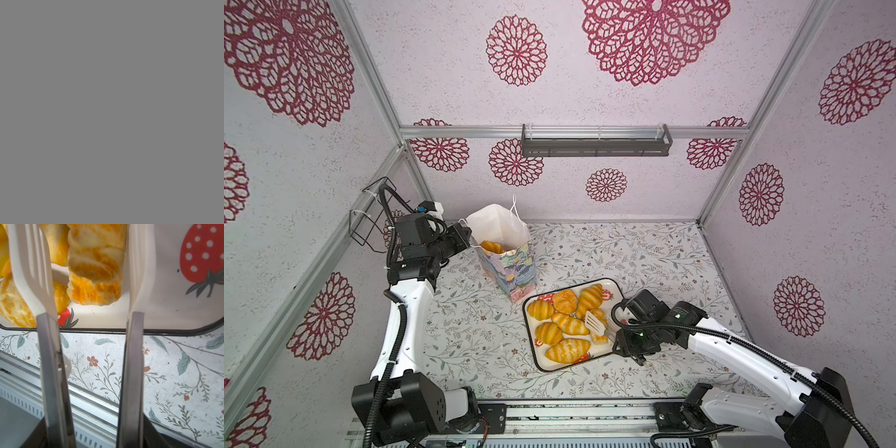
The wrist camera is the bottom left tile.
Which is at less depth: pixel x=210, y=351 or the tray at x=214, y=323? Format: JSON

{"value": "tray at x=214, y=323"}

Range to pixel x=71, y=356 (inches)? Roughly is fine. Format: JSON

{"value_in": 8}

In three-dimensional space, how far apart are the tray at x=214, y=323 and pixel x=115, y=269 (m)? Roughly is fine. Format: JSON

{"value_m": 0.11}

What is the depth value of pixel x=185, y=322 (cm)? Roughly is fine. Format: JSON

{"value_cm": 15}

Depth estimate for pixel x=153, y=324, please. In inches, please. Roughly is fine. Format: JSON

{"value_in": 6}

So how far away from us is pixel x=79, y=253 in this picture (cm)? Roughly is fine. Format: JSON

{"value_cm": 12}

